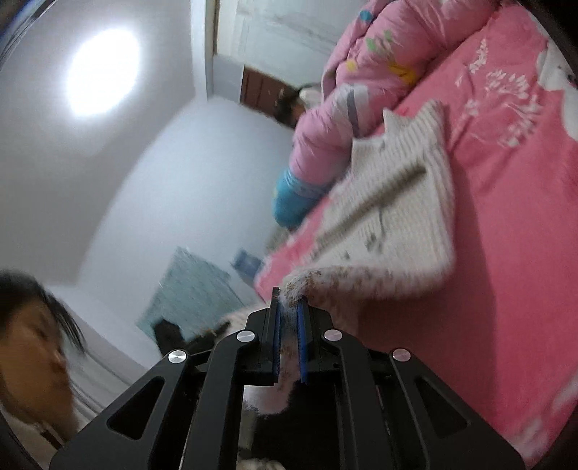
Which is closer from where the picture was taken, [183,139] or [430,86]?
[430,86]

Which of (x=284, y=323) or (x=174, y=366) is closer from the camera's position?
(x=174, y=366)

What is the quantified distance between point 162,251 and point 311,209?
6.679 feet

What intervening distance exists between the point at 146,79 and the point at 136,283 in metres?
2.56

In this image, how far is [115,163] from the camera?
217.5 centimetres

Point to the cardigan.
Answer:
[401, 217]

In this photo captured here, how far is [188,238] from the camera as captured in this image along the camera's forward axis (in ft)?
8.10

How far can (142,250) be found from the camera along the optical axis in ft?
7.48

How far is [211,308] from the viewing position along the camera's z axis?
2354mm

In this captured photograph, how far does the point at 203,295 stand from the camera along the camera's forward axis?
236.1 cm

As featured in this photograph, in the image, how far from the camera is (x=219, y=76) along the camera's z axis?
2545mm

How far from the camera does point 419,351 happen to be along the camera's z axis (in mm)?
153

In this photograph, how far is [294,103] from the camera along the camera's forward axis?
5.067 feet

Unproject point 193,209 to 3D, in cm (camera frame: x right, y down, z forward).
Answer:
(-116.3, -36.6, 254.7)

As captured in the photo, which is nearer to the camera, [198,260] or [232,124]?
[198,260]

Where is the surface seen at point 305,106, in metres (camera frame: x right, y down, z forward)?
(0.137, -1.057, 1.545)

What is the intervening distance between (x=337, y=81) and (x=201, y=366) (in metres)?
0.92

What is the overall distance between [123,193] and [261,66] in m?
2.43
